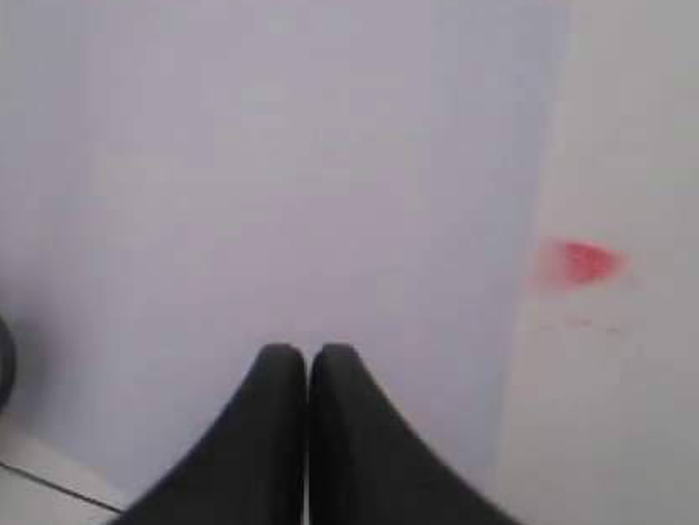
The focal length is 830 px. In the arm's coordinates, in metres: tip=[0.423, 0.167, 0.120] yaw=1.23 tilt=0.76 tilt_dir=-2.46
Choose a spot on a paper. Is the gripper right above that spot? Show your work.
Paper: pixel (260, 166)
Going straight down, the gripper lands at: (605, 350)
Error right in the picture ≈ -0.126 m
Error up in the picture ≈ 0.054 m
Picture right, in the arm's axes = (cos(yaw), sin(yaw)) = (cos(1.23), sin(1.23)) = (0.334, 0.942)
Picture up, in the arm's axes = (-sin(yaw), cos(yaw)) = (-0.942, 0.334)
Move = error right · picture right + error up · picture up = -0.126 · (0.334, 0.942) + 0.054 · (-0.942, 0.334) = (-0.093, -0.101) m
New position = tip + move = (0.423, 0.167) + (-0.093, -0.101) = (0.330, 0.066) m
Distance to move = √((-0.093)² + (-0.101)²) = 0.137 m
Lined up (within 0.02 m)? 0.137 ≥ 0.02, so no
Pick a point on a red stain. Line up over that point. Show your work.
Red stain: pixel (578, 262)
Going straight down, the gripper lands at: (605, 350)
Error right in the picture ≈ -0.008 m
Error up in the picture ≈ 0.023 m
Picture right, in the arm's axes = (cos(yaw), sin(yaw)) = (cos(1.23), sin(1.23)) = (0.334, 0.942)
Picture up, in the arm's axes = (-sin(yaw), cos(yaw)) = (-0.942, 0.334)
Move = error right · picture right + error up · picture up = -0.008 · (0.334, 0.942) + 0.023 · (-0.942, 0.334) = (-0.024, 0.000) m
New position = tip + move = (0.423, 0.167) + (-0.024, 0.000) = (0.399, 0.167) m
Distance to move = √((-0.024)² + 0.000²) = 0.024 m
Lined up before the move (within 0.02 m)? 0.024 ≥ 0.02, so no
